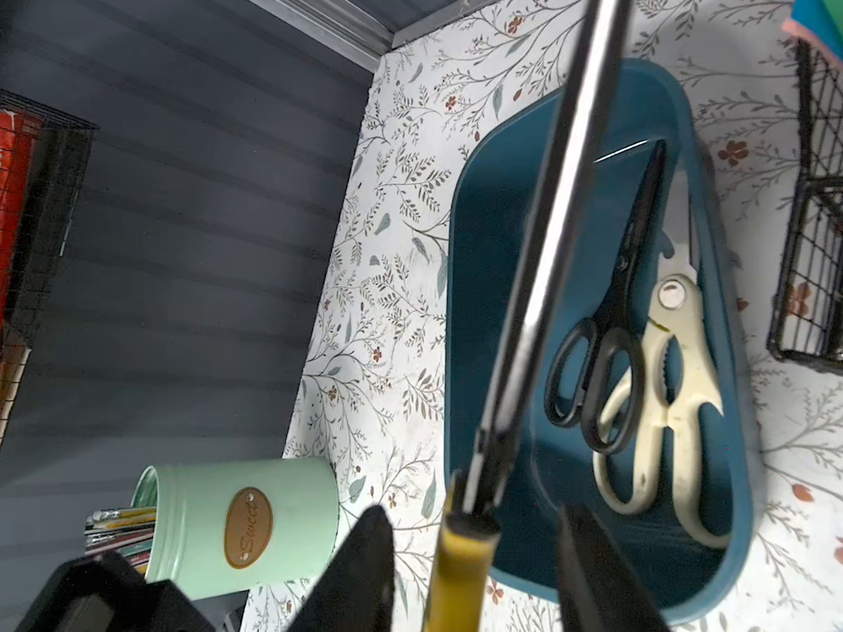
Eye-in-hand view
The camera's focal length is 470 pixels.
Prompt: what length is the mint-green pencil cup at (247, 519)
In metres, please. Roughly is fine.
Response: 0.15

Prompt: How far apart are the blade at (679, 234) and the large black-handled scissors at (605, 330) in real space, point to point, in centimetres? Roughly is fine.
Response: 7

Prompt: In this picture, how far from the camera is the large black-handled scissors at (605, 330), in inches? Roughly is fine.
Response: 11

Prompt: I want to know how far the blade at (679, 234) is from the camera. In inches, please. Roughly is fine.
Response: 10

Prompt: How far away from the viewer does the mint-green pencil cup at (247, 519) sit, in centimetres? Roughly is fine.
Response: 40

